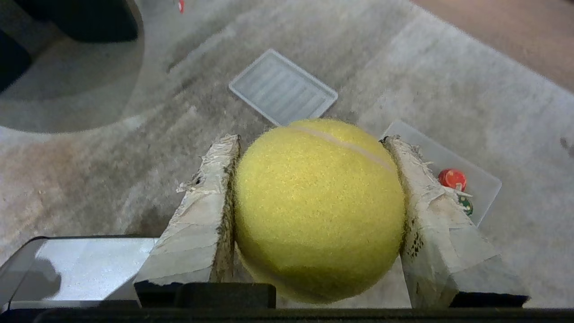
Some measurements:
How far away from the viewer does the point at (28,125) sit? Around 846 mm.
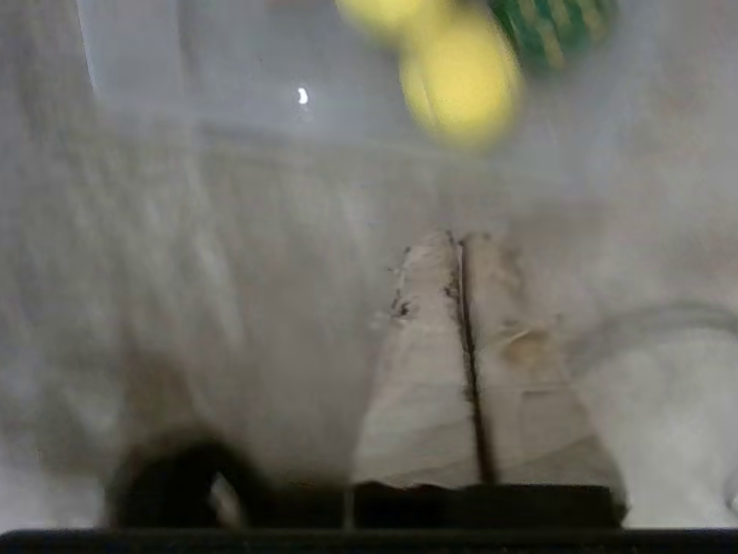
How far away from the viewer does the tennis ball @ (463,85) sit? Around 254 mm.
